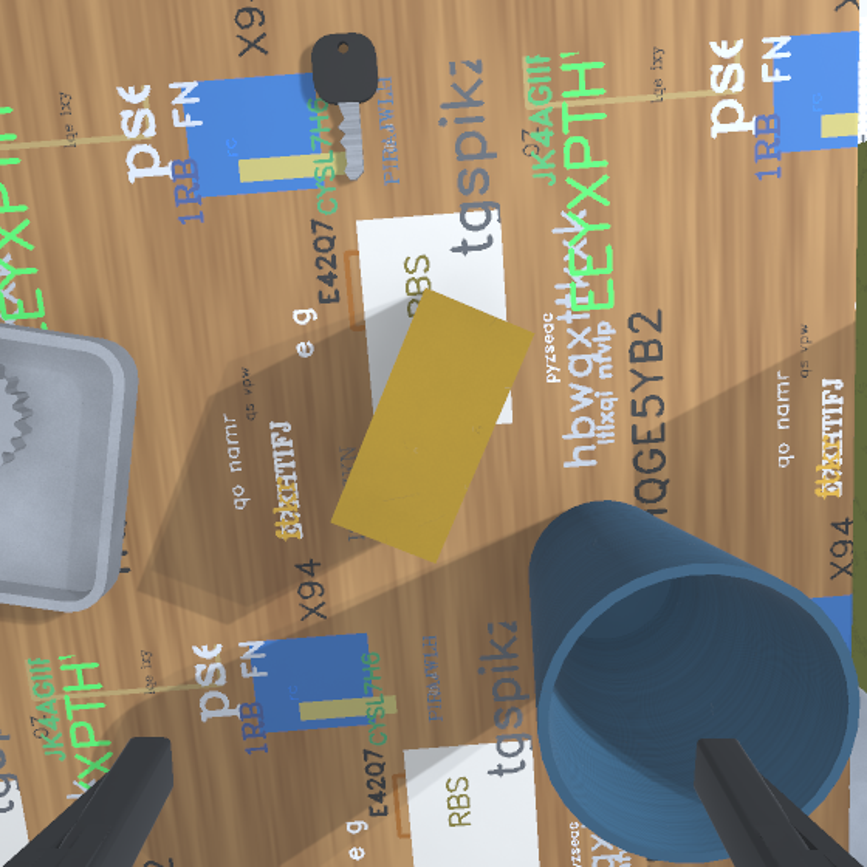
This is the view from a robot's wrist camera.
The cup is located 19.5 cm from the end effector's fingertips.
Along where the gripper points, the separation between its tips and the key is 20.1 cm.
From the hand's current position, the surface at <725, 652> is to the right.
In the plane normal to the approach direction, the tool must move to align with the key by 3.1 cm to the left and 13.7 cm up.
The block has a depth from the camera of 25.5 cm.
